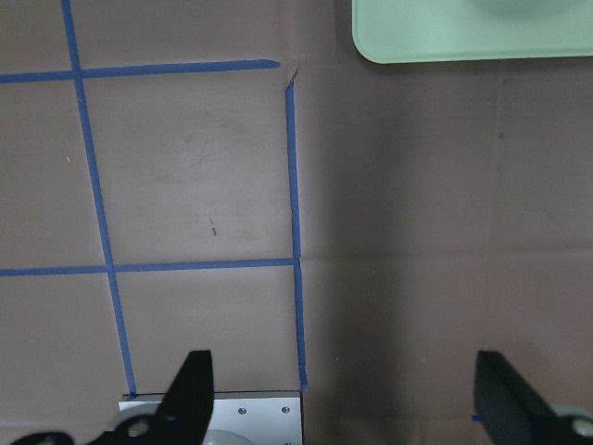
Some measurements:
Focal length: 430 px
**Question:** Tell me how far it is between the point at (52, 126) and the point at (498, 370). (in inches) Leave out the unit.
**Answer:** 21.3

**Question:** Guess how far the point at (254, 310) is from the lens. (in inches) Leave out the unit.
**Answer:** 22.4

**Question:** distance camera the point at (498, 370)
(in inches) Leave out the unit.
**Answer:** 4.8

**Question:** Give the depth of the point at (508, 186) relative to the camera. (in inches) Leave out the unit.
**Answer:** 20.6

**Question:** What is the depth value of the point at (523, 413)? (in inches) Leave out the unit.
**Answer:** 4.1

